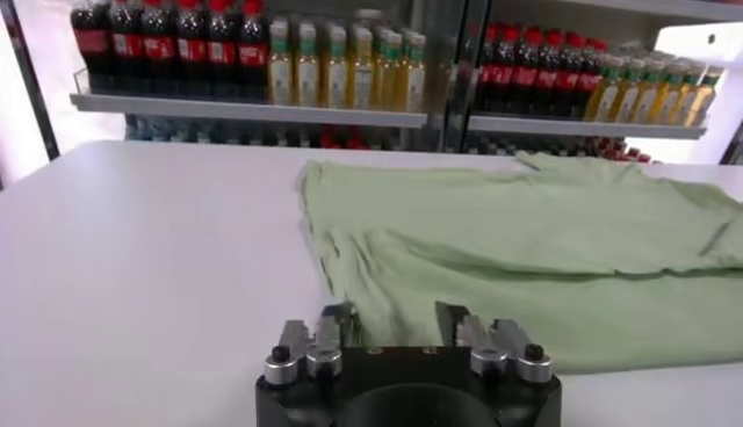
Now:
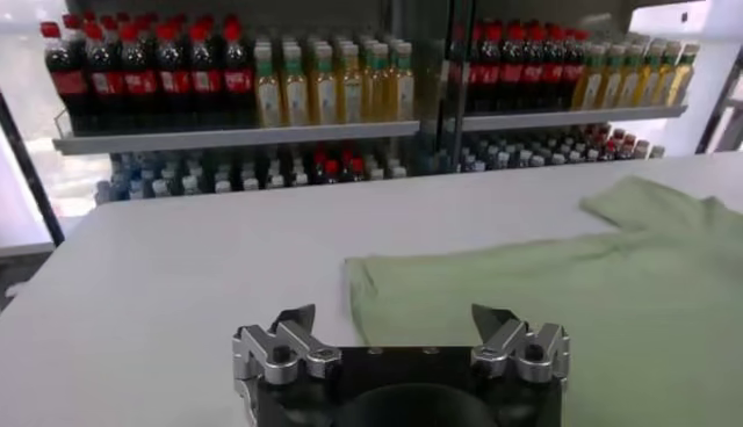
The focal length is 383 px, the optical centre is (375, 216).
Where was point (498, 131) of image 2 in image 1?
[507, 134]
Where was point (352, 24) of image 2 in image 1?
[372, 18]
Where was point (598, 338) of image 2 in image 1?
[545, 299]
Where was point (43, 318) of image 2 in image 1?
[7, 218]
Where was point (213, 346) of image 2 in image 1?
[159, 259]
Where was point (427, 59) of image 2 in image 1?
[441, 55]
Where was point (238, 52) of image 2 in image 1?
[255, 28]
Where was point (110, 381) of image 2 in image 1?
[53, 273]
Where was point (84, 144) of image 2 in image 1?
[99, 101]
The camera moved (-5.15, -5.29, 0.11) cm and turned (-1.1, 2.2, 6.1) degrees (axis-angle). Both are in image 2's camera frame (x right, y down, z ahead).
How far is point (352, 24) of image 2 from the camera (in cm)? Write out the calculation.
Match in image 1: (372, 18)
Lens distortion: small
With the camera's turn undone = (372, 18) rotated by (1.1, -2.2, -6.1) degrees = (336, 10)
Disparity in x = 336 - 352 = -16 px
Pixels from centre = 336 - 375 = -39 px
Depth = (focal length * move right - pixels from centre * move ahead) / disparity = (383 * (-5.15) - (-39) * 0.11) / (-16) = (-1972.45 - (-4.29)) / (-16) = -1968.16 / (-16) = 123.0 cm
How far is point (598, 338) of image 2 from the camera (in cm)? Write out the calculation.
Match in image 1: (545, 299)
Lens distortion: small
With the camera's turn undone = (545, 299) rotated by (1.1, -2.2, -6.1) degrees = (534, 273)
Disparity in y = 273 - 338 = -65 px
Pixels from centre = 273 - 216 = 57 px
Depth = (focal length * move down - pixels from centre * move ahead) / disparity = (383 * (-5.29) - 57 * 0.11) / (-65) = (-2026.07 - 6.27) / (-65) = -2032.34 / (-65) = 31.3 cm
